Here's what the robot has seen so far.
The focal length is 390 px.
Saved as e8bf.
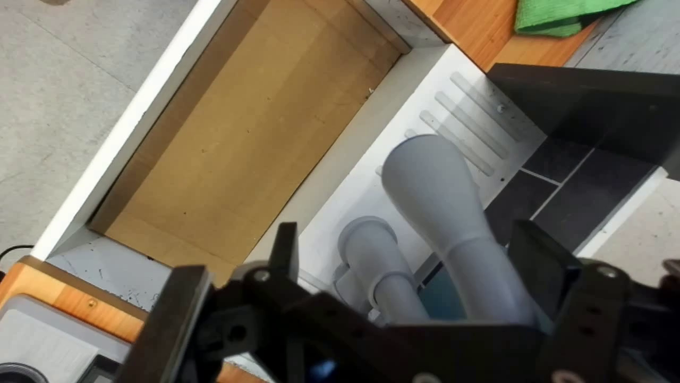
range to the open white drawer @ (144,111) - 0.281 m
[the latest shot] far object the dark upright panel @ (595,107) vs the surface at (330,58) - the surface at (330,58)
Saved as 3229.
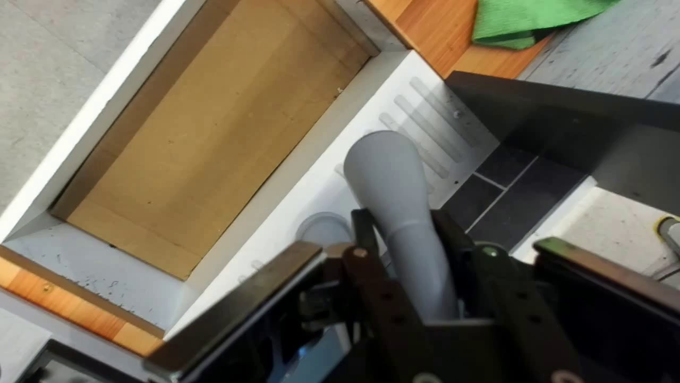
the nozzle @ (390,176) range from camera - 0.176 m
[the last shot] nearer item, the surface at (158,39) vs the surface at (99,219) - the surface at (158,39)
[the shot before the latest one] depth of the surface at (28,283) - 0.293 m
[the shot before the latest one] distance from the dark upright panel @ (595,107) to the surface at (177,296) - 0.234 m
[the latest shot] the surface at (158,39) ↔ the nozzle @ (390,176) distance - 0.222 m
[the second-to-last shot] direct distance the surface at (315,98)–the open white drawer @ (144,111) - 0.156 m
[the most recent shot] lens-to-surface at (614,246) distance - 1.122 m
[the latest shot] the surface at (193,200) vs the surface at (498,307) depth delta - 0.302 m
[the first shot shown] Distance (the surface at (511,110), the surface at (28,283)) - 0.393 m
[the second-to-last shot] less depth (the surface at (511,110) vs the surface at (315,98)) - the surface at (511,110)
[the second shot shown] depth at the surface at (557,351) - 0.077 m
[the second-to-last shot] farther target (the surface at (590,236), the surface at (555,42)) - the surface at (555,42)
